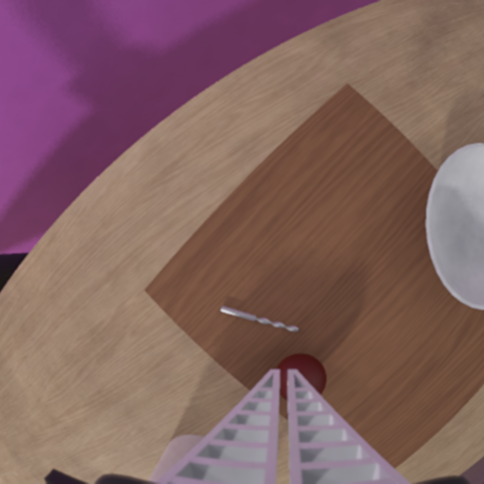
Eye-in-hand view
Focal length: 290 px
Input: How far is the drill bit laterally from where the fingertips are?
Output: 1.0 inches left
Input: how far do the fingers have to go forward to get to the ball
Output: Roughly 2.5 inches
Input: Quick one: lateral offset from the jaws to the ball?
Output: 0.7 inches right
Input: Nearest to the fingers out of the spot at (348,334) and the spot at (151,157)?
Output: The spot at (348,334)
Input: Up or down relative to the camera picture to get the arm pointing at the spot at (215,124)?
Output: Up
